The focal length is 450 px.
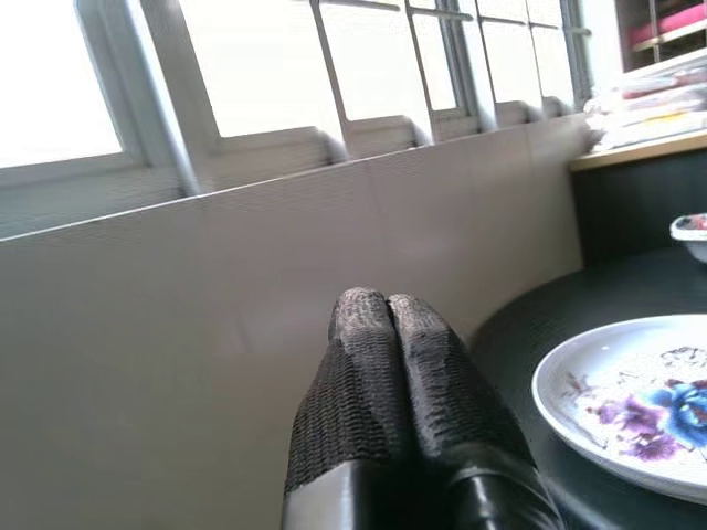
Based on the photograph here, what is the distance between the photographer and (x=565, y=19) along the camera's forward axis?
1.056 meters

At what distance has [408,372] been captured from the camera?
0.067m

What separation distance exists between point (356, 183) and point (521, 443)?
42.8 centimetres

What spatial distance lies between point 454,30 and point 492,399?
0.863 m

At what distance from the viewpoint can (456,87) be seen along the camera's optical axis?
2.618ft

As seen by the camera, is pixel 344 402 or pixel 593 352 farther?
pixel 593 352

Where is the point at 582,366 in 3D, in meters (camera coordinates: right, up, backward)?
(0.199, -0.089, -0.387)

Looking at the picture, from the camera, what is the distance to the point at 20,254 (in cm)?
27.8

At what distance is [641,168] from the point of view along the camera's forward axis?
0.805 metres

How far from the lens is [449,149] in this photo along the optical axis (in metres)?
0.598

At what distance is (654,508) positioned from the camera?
257 mm

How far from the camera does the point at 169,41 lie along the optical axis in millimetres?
407

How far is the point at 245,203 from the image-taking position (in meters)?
0.386

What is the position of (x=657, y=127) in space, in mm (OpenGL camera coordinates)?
(565, 253, -825)

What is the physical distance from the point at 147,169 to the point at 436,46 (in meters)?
0.574

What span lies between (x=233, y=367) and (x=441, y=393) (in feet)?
1.119

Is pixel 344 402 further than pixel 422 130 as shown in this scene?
No

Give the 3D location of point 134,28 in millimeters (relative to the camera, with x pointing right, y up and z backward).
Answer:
(-194, 208, -393)

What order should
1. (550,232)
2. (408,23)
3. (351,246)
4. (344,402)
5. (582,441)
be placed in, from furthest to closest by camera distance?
(550,232) > (408,23) > (351,246) > (582,441) > (344,402)

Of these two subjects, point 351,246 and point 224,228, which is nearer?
point 224,228

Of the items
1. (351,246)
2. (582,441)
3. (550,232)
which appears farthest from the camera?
(550,232)

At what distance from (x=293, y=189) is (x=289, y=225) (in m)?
0.035

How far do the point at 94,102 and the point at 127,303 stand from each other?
0.198m
